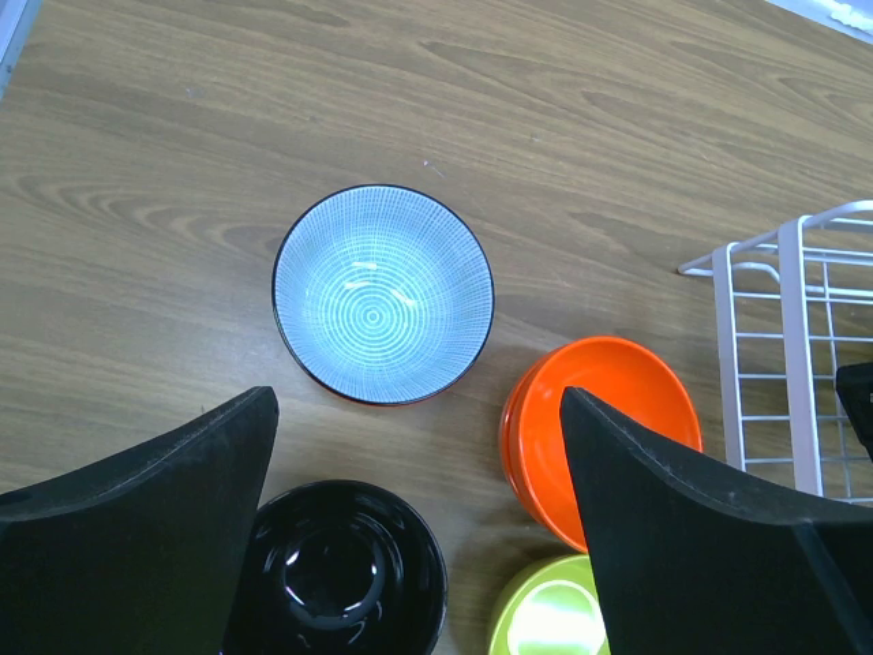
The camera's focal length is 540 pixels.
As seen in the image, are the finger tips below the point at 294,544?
No.

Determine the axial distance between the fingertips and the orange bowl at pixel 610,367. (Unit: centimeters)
9.6 centimeters in the pointing direction.

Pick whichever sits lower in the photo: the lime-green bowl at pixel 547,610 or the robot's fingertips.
In the photo, the lime-green bowl at pixel 547,610 appears lower than the robot's fingertips.

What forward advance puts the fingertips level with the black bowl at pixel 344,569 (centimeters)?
The black bowl at pixel 344,569 is 0.9 centimeters ahead.

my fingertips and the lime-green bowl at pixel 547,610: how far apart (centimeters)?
24.3 centimeters in a straight line.

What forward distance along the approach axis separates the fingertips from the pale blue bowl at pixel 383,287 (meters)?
Approximately 0.133 meters.

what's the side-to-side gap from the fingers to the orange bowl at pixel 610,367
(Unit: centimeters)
Roughly 10.2 centimeters right for the orange bowl at pixel 610,367.

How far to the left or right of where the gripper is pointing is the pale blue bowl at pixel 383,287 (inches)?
Approximately 1.0 inches left.

